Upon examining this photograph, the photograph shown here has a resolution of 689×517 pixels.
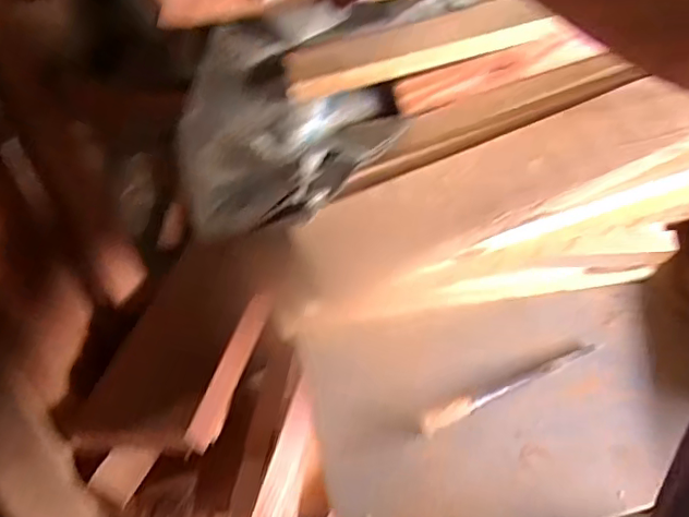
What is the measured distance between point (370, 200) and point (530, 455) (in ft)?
1.06

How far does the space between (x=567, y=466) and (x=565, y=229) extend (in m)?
0.25

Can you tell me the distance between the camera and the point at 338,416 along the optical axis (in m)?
0.69

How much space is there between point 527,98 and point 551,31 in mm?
78

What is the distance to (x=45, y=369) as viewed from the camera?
3.598ft

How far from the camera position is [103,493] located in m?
1.17

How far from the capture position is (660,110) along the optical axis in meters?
0.62

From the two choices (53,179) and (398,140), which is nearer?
(398,140)

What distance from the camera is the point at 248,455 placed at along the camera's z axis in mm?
1176

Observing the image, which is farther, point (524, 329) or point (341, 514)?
point (524, 329)

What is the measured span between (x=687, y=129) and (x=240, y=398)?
88.7 cm

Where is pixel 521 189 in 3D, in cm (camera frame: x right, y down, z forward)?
(16.9, -6.6, 57.5)

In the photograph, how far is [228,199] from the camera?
0.61m

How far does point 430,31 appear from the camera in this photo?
715 millimetres

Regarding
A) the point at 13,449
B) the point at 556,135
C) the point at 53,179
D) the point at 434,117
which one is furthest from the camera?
the point at 53,179

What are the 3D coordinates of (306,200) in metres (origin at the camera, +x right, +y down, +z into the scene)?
(-0.033, -0.052, 0.550)

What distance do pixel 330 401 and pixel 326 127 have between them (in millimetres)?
307

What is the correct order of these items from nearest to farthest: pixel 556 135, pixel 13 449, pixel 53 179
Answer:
pixel 556 135, pixel 13 449, pixel 53 179

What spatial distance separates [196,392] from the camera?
144.1cm

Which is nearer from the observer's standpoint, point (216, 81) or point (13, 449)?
point (216, 81)

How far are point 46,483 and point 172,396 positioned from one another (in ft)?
1.12

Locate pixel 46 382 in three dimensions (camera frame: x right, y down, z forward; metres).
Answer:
(-0.519, 0.216, 1.102)

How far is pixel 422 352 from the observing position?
70.7 centimetres
